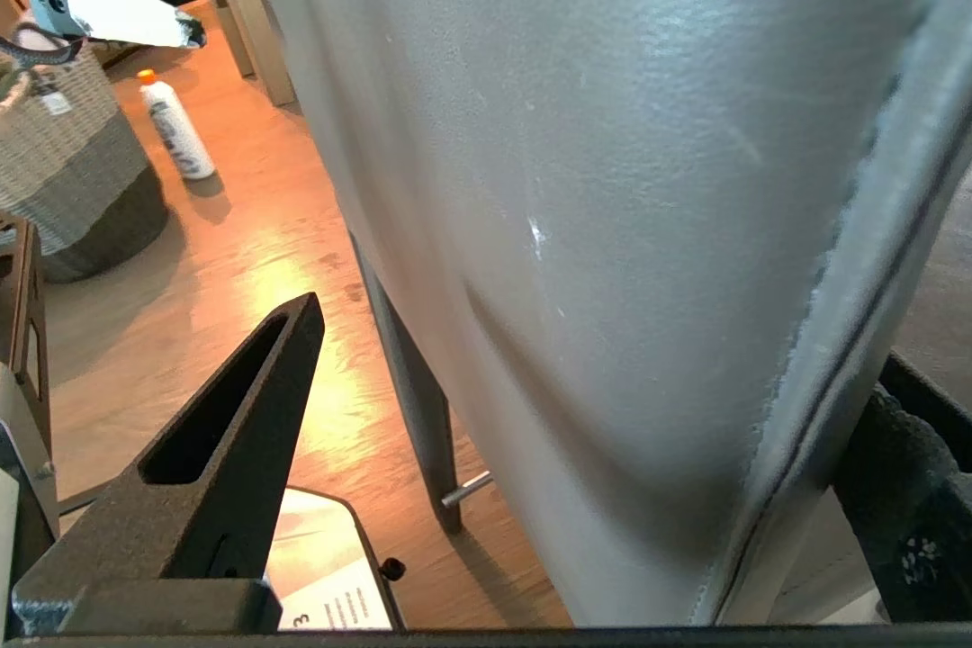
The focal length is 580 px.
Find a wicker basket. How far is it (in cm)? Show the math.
Position in the image: (46, 163)
Edges: (1, 101), (90, 273)
Size in the image = √((90 − 1)² + (273 − 101)²) = 194 px
Physical size ≈ 36.8 cm
Depth = focal length × physical size / size in the image = 580 × 36.8 / 194 = 110.0 cm
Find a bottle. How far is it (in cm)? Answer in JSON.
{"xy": [162, 102], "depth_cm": 139.4}
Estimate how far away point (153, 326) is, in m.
1.130
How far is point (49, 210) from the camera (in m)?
1.125
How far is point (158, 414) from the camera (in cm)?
96.8
